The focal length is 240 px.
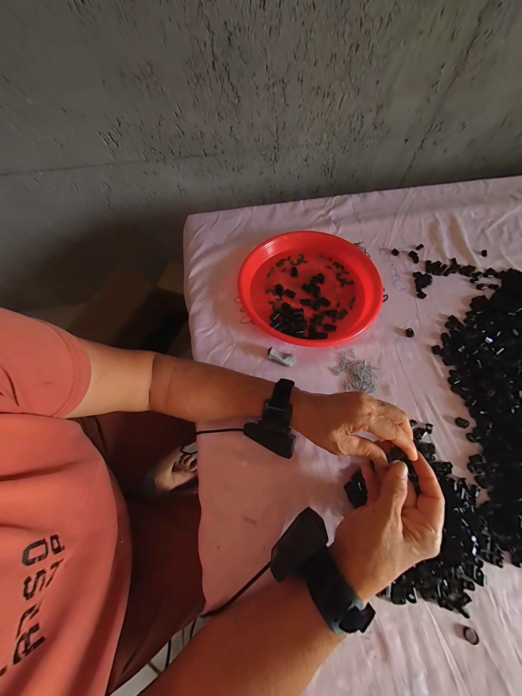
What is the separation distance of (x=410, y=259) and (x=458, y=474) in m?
0.39

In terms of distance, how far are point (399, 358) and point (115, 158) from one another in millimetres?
780

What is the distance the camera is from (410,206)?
542mm

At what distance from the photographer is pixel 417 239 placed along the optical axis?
49.9 cm

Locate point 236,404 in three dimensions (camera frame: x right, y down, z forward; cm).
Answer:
(-3.2, 7.5, 31.2)

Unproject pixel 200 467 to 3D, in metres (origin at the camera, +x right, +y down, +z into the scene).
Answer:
(-0.086, 0.170, 0.337)

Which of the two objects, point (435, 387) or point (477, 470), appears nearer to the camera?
point (477, 470)

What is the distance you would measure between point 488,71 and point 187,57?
70.2cm

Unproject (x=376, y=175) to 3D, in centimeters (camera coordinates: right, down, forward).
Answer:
(36.7, -54.7, 75.3)

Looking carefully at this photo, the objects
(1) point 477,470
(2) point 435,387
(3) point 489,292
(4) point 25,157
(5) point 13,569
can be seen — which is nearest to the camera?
(5) point 13,569

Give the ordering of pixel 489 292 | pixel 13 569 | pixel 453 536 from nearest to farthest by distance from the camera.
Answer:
1. pixel 13 569
2. pixel 453 536
3. pixel 489 292

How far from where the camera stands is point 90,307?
0.75 metres

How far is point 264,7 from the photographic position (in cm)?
43.2

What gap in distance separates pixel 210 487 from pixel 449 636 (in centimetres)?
31.1

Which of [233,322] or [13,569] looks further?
[233,322]

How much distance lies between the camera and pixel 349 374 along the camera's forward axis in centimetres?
38.7

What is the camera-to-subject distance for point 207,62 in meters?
0.47

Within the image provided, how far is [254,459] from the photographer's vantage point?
0.34 metres

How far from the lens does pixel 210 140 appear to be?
58.2cm

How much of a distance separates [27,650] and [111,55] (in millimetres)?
805

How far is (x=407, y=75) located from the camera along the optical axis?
54.7 cm

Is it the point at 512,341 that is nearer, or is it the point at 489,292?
the point at 512,341

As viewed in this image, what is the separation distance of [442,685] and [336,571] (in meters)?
0.17
